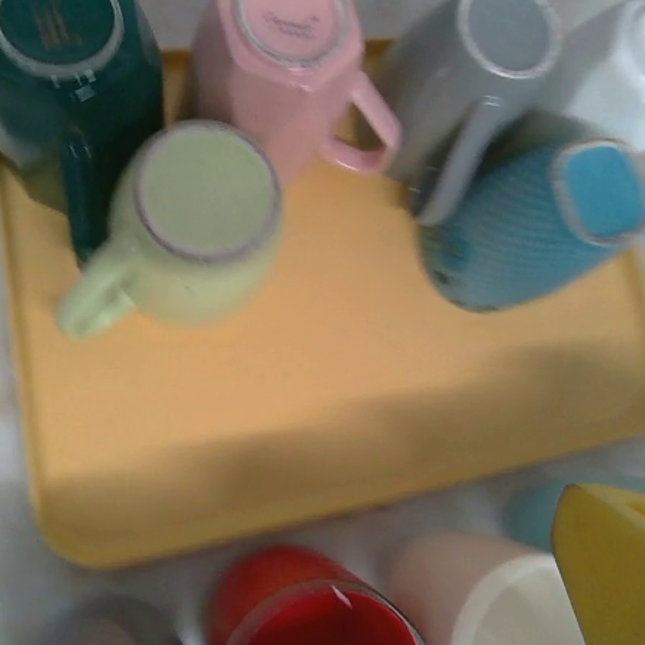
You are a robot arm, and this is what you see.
1. If the picture were rotated 90 degrees to the left, would the pink mug at [279, 44] sit below or above the light blue mug at [558, 209]?
below
2. From the camera's perspective, if the gripper moves sideways to knock the light blue mug at [558, 209] aside, is the gripper side closest to the light blue mug at [558, 209] its right or left?
right
3. Reading the picture as a north-up map, is the pale mug at [187, 252] further north than the green mug at [65, 57]?
no
4. If this photo were rotated 180 degrees, which would then sit nearer the top edge, the pink mug at [279, 44] or the pale mug at [187, 252]?
the pale mug
5. If a conveyor moved the green mug at [65, 57] sideways until it reached the gripper, would it carry the green mug at [65, 57] left or right in the camera image?
right
6. Viewing this photo on a small screen that starts at the top and scrolls down, which of the light blue mug at [558, 209] or the green mug at [65, 57] comes into view last?
the light blue mug
